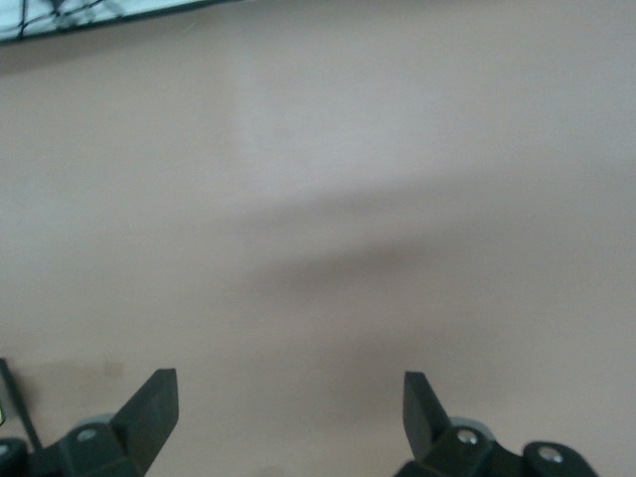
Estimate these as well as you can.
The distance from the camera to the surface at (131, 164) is 512 millimetres.
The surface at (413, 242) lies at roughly 520 millimetres from the camera.
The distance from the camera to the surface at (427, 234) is 517 millimetres.
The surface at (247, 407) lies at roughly 570 millimetres from the camera.
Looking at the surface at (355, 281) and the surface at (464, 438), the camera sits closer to the surface at (464, 438).
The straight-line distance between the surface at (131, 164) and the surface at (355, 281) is 340 millimetres.
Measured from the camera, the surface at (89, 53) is 488 millimetres away.
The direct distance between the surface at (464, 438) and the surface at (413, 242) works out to 429 millimetres.
